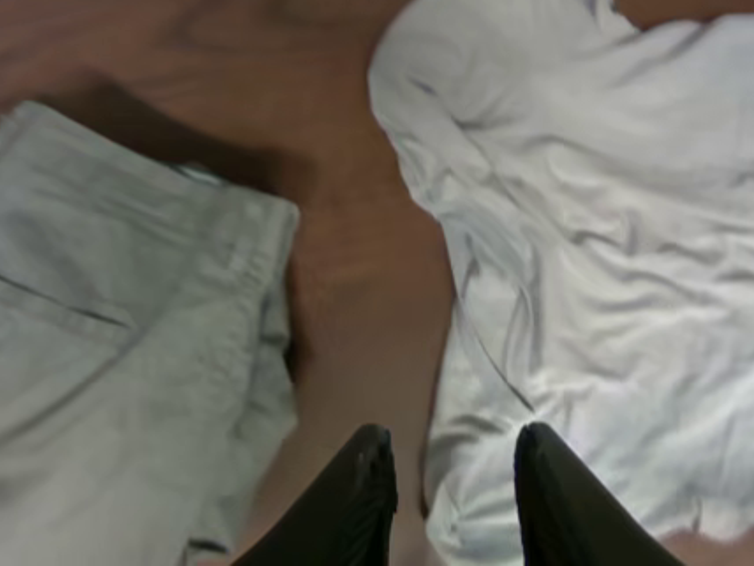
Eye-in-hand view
the cloth at pixel column 92, row 404 left or right of hand:
left
jaw tips to the cloth at pixel column 92, row 404 forward along the gripper's axis (inches):
7.1
